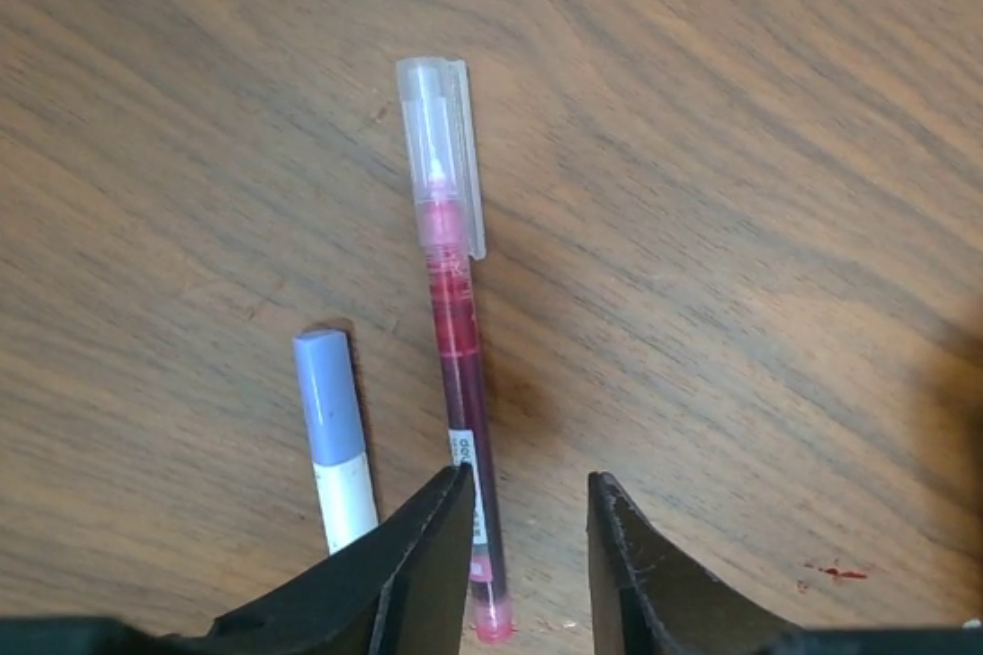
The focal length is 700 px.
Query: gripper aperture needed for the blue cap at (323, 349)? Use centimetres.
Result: 1.2 centimetres.
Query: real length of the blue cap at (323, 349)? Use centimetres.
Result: 3.1 centimetres.
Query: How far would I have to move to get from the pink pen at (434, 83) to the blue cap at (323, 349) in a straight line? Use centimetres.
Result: 6.4 centimetres.
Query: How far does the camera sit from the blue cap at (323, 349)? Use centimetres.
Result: 16.1 centimetres.
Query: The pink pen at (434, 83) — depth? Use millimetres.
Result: 152 millimetres.
